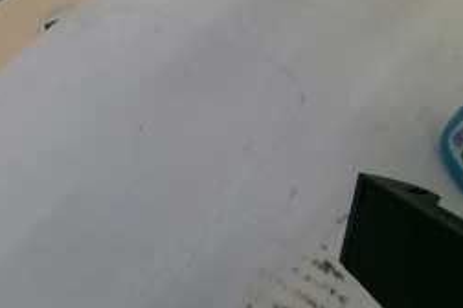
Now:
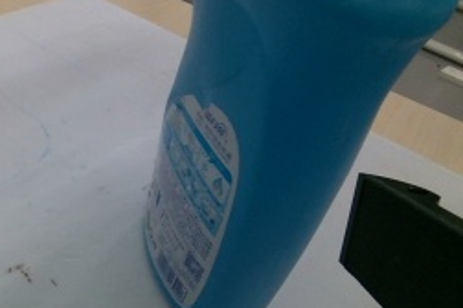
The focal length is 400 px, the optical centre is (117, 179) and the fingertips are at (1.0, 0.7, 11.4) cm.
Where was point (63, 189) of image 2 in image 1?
[342, 134]
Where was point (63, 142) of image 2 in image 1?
[312, 82]
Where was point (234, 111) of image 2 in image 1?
out of view
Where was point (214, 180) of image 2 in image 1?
out of view
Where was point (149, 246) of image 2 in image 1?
out of view
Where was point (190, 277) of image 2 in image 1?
out of view
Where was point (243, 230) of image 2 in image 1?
out of view
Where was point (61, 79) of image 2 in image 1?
[269, 10]
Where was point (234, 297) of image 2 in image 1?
out of view
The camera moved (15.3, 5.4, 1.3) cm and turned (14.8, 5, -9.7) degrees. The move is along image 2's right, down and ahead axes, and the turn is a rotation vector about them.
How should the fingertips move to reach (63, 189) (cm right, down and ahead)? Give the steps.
Same point in image 1: (342, 134)
Lens distortion: small
Corrected for the turn = (342, 134) rotated by (-14.8, -5, 9.7) degrees = (297, 272)
Parallax in x = 297 − 63 = 234 px
Pixels from centre = 297 − 117 = 180 px
Depth = (focal length × move right − pixels from centre × move ahead) ÷ parallax = (400 × 15.3 − 180 × 1.3) ÷ 234 = (6120 − 234) ÷ 234 = 5886 ÷ 234 = 25.2 cm
Right of the camera = (x − centre x) × depth ÷ focal length = (63 − 117) × 25.2 ÷ 400 = -3.4 cm
Down from the camera = (y − centre y) × depth ÷ focal length = (189 − 179) × 25.2 ÷ 400 = 0.6 cm
From the fingertips = (right, down, depth) − fingertips = (-3.4, 0.6, 25.2) − (1.0, 0.7, 11.4) = (-4.4, -0.1, 13.8) cm
Would the fingertips close on that exact spot? no
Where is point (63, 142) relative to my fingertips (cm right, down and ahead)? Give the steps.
Same point in image 1: (312, 82)
Lens distortion: small
Corrected for the turn = (312, 82) rotated by (-14.8, -5, 9.7) degrees = (272, 218)
Parallax in x = 272 − 63 = 209 px
Pixels from centre = 272 − 117 = 155 px
Depth = (focal length × move right − pixels from centre × move ahead) ÷ parallax = (400 × 15.3 − 155 × 1.3) ÷ 209 = (6120 − 201.5) ÷ 209 = 5918.5 ÷ 209 = 28.3 cm
Right of the camera = (x − centre x) × depth ÷ focal length = (63 − 117) × 28.3 ÷ 400 = -3.8 cm
Down from the camera = (y − centre y) × depth ÷ focal length = (142 − 179) × 28.3 ÷ 400 = -2.6 cm
From the fingertips = (right, down, depth) − fingertips = (-3.8, -2.6, 28.3) − (1.0, 0.7, 11.4) = (-4.8, -3.3, 16.9) cm
Would the fingertips close on that exact spot? no
